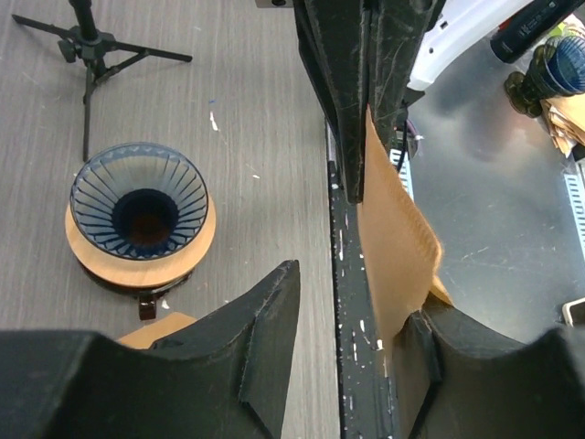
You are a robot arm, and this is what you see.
Distance between end-effector fingertips and the small tripod located at (89, 46)?
411 mm

